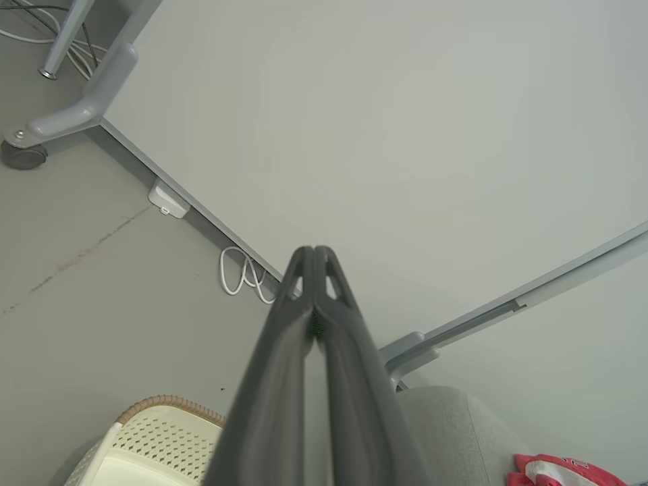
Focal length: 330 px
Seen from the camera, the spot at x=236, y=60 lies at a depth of 60cm.
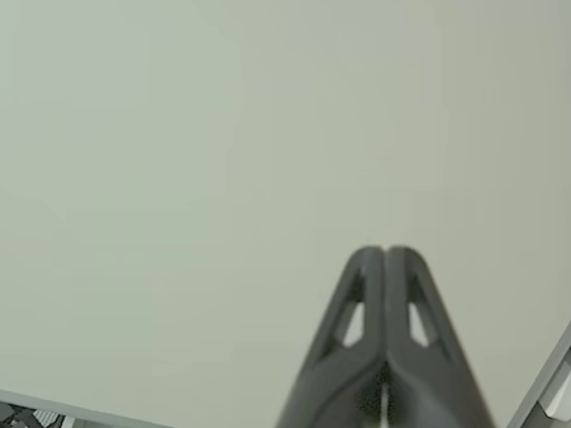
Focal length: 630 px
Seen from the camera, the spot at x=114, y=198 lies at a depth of 81cm.
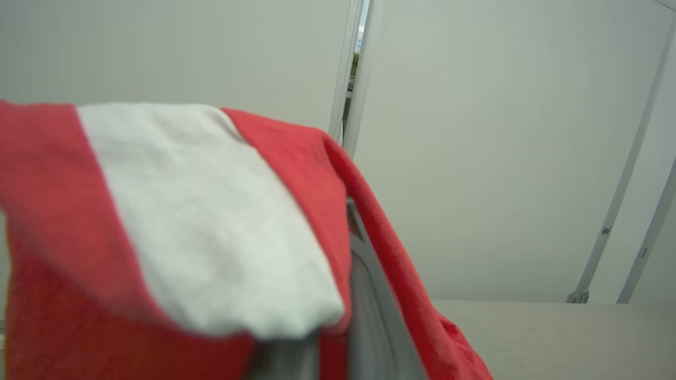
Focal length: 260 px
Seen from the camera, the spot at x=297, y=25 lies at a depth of 56cm.
